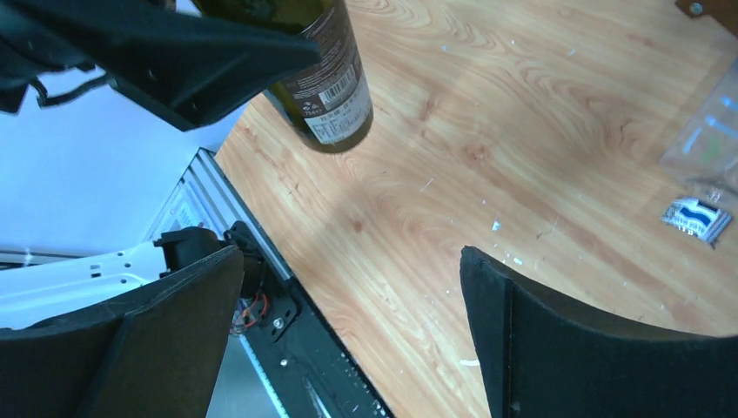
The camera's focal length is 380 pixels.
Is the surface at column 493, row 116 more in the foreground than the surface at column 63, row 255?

Yes.

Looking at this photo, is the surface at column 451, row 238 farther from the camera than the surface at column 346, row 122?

Yes.

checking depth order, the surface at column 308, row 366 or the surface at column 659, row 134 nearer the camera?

The surface at column 659, row 134.

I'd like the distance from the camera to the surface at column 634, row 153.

Around 33.1 cm.

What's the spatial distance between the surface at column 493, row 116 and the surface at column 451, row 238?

Around 14.2 cm.

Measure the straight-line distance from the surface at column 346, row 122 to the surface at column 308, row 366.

Around 33.8 cm.

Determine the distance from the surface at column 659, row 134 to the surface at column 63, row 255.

Around 89.6 cm.

